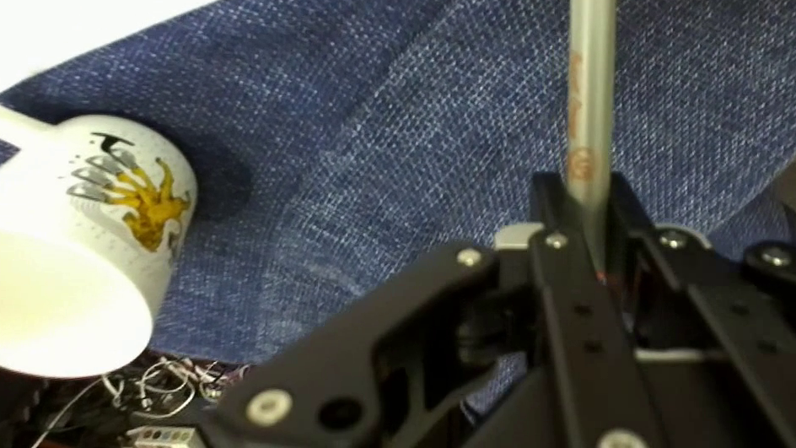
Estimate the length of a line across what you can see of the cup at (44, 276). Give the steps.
True size ≈ 11.1 cm
Edges: (33, 374), (63, 123)
Apparent size = √((63 − 33)² + (374 − 123)²) = 253 px
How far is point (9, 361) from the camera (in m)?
0.27
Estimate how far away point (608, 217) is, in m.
0.15
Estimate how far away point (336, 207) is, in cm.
31.2
